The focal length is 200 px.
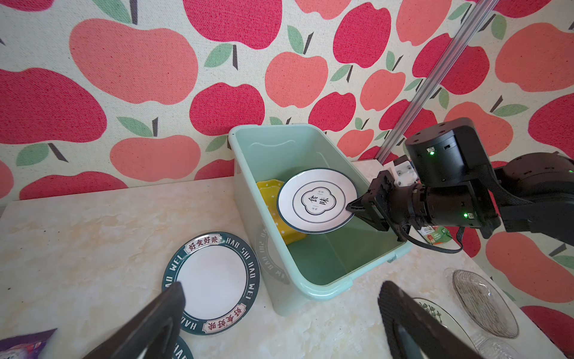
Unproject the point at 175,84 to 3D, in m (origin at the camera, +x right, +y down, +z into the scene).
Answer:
(-0.220, -0.175, 0.410)

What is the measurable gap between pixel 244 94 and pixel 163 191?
308 millimetres

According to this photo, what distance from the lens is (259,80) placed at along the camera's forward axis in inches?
19.02

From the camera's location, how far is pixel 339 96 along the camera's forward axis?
24.67 inches

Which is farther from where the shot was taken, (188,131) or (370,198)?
(188,131)

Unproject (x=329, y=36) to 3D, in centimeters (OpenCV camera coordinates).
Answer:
(11.5, -31.8, 49.0)

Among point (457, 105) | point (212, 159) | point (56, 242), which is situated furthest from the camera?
point (457, 105)

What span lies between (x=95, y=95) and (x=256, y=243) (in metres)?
0.401

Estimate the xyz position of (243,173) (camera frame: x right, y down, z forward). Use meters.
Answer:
(-0.070, -0.005, 0.362)

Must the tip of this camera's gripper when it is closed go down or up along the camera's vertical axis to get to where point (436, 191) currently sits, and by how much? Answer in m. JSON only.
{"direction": "up", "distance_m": 0.032}

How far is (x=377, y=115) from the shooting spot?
75.9 cm

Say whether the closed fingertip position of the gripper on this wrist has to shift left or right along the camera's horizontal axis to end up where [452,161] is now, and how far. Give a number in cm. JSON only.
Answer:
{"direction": "right", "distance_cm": 18.5}

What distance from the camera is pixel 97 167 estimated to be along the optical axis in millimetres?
447

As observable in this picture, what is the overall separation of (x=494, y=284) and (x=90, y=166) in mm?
1100

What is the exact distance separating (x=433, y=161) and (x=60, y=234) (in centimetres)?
63.6

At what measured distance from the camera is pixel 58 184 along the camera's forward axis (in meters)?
0.432

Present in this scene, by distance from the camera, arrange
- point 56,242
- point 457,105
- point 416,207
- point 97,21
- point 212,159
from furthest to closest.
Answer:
point 457,105 → point 212,159 → point 56,242 → point 97,21 → point 416,207

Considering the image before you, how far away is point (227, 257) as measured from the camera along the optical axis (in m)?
0.441

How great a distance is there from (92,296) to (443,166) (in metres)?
0.552

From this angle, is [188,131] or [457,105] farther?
[457,105]

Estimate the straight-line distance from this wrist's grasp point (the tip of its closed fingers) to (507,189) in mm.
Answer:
266

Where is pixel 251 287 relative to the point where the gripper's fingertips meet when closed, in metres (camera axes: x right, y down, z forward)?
(-0.061, 0.160, 0.310)

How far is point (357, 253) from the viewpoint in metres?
0.460

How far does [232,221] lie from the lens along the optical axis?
507 mm

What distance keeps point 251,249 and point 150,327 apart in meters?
0.397

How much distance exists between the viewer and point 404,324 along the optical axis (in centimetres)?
7.6
